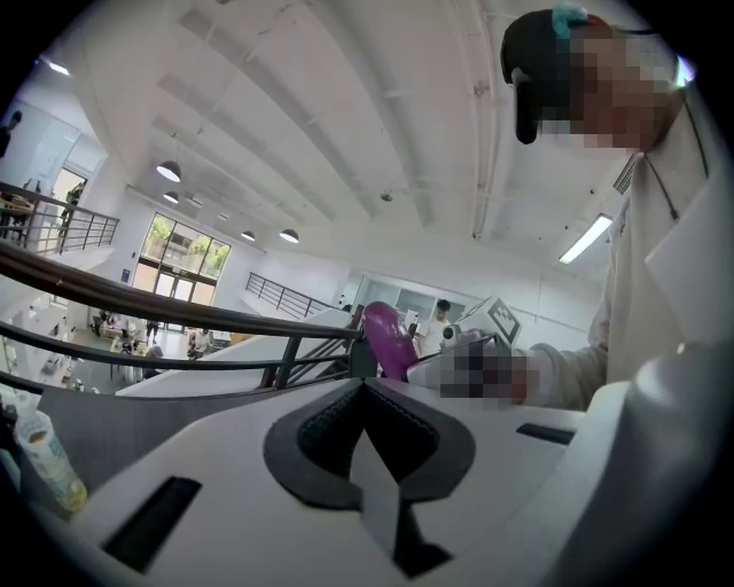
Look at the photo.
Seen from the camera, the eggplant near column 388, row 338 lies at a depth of 0.17 metres.
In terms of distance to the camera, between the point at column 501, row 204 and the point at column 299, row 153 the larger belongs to the point at column 299, row 153.
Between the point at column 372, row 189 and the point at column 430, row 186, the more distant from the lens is the point at column 372, row 189.
